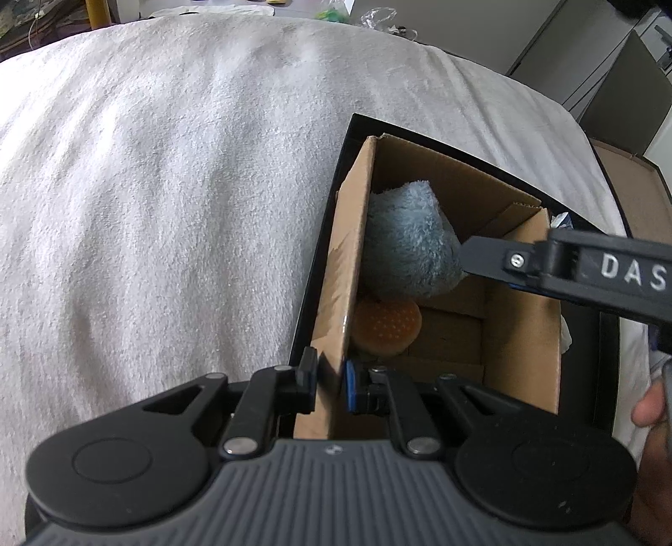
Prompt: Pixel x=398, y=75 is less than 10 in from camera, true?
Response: No.

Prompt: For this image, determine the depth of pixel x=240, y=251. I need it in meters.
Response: 0.23 m.

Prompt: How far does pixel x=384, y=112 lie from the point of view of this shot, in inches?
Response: 13 in.

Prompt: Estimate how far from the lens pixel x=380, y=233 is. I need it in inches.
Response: 7 in.

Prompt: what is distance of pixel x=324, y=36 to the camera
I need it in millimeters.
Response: 377 mm.

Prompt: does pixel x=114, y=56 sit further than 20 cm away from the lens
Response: Yes.

